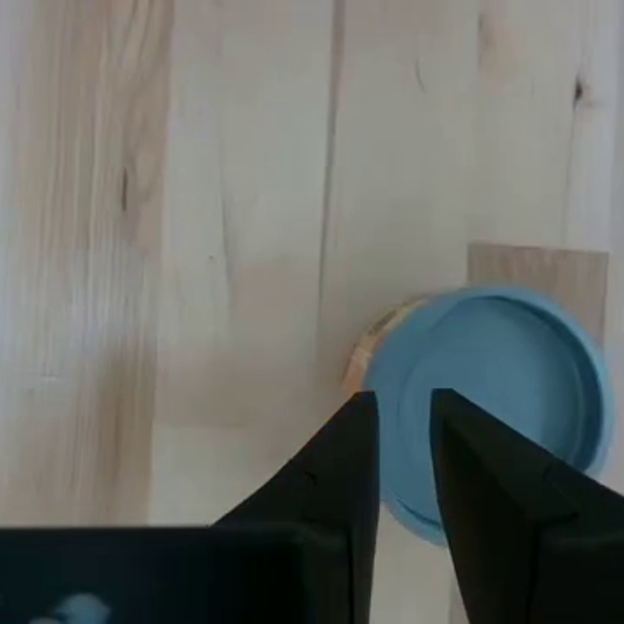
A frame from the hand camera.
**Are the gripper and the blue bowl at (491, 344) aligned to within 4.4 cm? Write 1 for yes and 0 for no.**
1

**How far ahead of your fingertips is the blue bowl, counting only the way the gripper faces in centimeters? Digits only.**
3.2

